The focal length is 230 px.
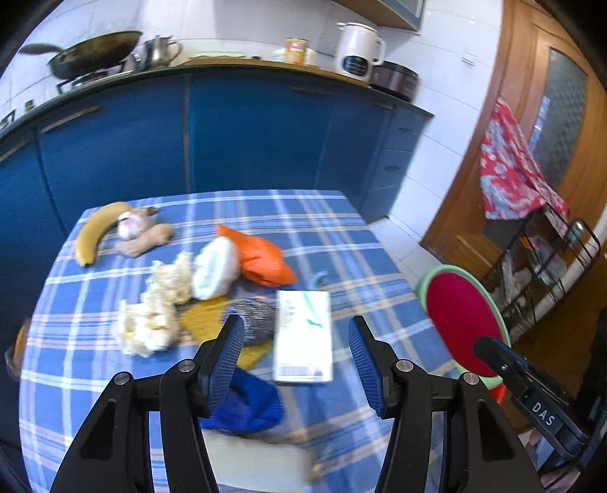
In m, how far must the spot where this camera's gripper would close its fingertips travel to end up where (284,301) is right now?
0.094

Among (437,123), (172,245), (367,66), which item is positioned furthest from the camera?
(437,123)

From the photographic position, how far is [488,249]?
3.289 feet

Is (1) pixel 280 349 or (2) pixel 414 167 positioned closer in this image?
(1) pixel 280 349

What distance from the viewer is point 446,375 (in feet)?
0.712

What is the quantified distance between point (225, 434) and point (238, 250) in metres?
0.172

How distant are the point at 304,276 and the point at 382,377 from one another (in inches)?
8.96

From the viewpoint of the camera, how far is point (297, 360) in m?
0.191

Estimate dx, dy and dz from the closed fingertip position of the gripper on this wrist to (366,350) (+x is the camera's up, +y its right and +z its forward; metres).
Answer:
(-0.002, 0.028, -0.044)

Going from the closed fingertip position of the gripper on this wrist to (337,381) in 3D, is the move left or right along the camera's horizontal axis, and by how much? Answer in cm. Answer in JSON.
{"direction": "right", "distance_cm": 3.8}

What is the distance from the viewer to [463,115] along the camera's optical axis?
2.754 ft

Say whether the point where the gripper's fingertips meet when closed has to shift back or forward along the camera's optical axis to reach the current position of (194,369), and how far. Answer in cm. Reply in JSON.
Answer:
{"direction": "back", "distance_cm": 6.0}

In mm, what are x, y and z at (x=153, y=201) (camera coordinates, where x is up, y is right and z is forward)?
(105, -264, 357)

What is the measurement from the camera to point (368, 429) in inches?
6.70

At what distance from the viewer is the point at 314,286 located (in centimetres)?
26.8

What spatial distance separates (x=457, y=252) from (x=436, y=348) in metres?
1.238

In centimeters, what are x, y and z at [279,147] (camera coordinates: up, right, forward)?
(34.1, -5.7, 65.7)

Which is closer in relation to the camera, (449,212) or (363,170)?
(363,170)

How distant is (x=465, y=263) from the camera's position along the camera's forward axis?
3.788ft

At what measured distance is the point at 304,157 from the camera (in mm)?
743

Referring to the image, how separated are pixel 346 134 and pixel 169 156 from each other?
62.3cm

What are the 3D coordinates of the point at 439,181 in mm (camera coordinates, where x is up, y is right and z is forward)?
(455, 819, 1130)

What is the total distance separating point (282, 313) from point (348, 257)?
0.155 meters

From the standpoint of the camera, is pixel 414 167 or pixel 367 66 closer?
pixel 367 66

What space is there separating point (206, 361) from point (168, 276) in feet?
0.537

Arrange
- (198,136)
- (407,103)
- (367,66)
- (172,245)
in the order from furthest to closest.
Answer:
(407,103)
(367,66)
(198,136)
(172,245)

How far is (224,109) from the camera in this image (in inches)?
18.57
